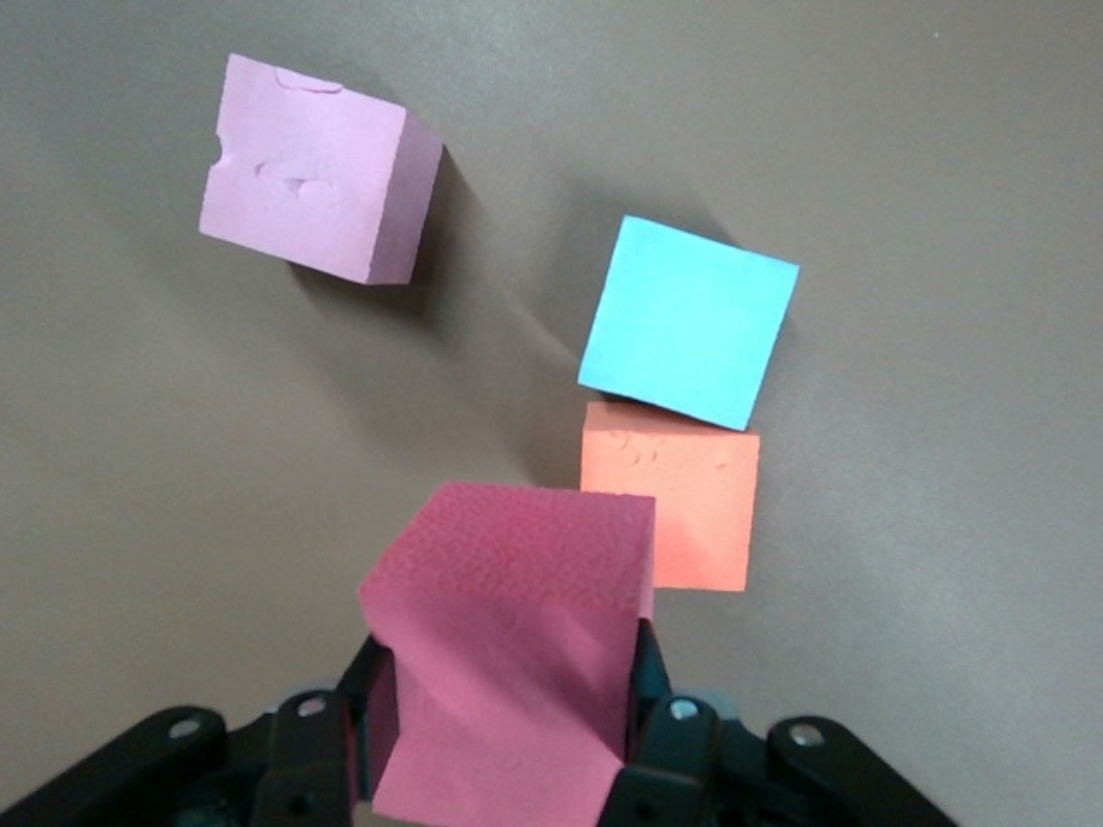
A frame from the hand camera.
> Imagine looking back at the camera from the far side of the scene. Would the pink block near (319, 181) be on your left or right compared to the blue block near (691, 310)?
right
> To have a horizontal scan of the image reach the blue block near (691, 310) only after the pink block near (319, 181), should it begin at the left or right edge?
left
